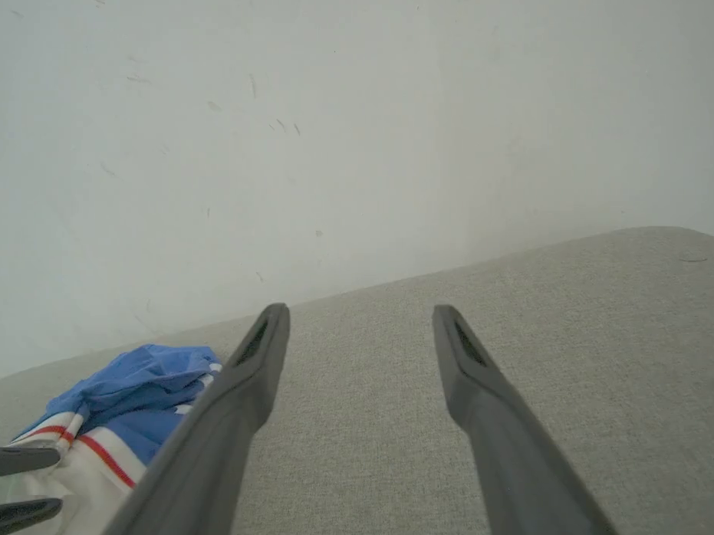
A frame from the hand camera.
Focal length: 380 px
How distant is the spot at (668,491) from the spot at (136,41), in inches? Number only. 25.8
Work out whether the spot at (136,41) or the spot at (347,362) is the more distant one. spot at (136,41)
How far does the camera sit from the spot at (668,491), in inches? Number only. 6.8
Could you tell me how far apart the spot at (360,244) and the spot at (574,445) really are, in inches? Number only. 16.2
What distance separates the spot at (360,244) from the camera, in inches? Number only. 22.8
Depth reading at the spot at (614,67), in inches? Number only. 17.2
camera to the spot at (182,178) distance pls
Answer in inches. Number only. 21.8
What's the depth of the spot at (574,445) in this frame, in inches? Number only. 8.2
